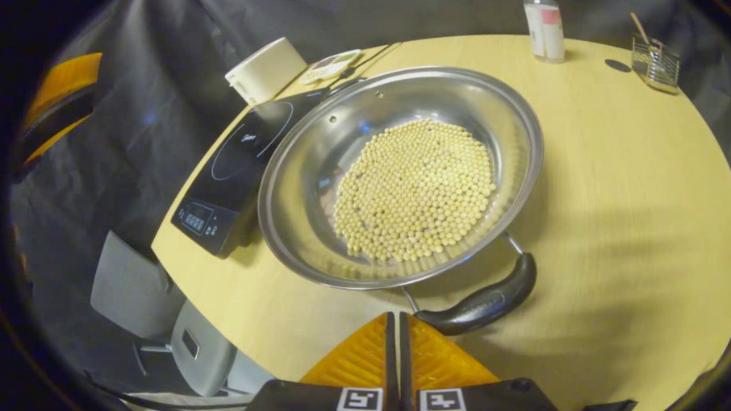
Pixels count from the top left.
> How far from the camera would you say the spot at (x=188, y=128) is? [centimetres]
77.9 centimetres.
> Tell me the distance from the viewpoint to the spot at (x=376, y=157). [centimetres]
31.4 centimetres.
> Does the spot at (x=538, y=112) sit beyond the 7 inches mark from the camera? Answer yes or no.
Yes.
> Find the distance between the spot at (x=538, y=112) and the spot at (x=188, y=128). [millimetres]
1059 millimetres.
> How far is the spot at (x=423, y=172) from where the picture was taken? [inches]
10.9 inches.
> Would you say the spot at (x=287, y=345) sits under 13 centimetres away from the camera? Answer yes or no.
No.
